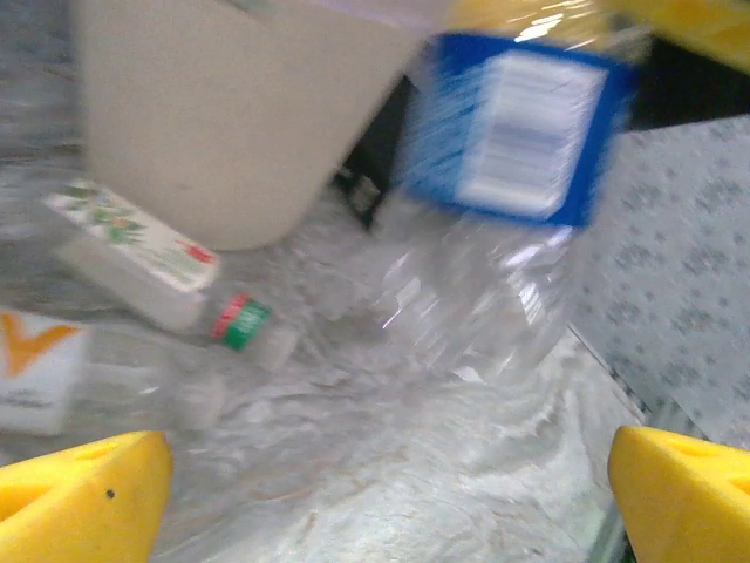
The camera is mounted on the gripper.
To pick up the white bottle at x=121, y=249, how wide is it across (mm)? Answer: The white bottle at x=121, y=249: about 67 mm.
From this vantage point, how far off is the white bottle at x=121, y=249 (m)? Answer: About 0.318 m from the camera.
